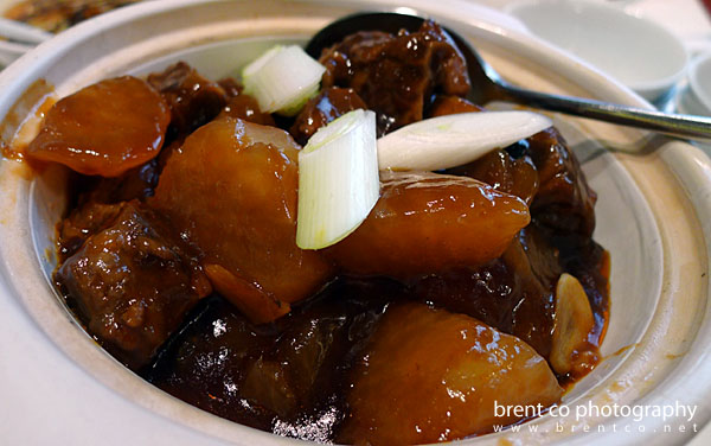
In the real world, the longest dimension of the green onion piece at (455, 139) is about 5 centimetres.
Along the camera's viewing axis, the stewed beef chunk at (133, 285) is 18 centimetres out.
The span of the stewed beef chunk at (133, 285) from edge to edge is 4 centimetres.
